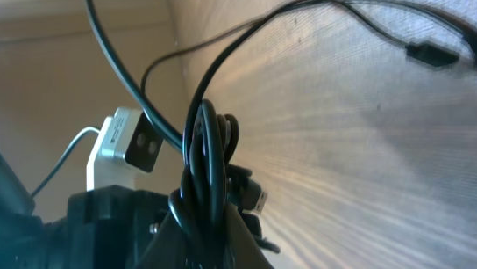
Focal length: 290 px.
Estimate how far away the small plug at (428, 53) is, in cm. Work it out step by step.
True size ≈ 2.5 cm
Edge pixels: (409, 45), (452, 63)
Size in the image = √((452 − 409)² + (63 − 45)²) = 47 px
Distance = focal length × true size ÷ size in the image = 290 × 2.5 ÷ 47 = 15.4 cm
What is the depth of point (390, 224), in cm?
21.3
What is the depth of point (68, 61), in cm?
82.7
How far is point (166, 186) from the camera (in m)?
0.848
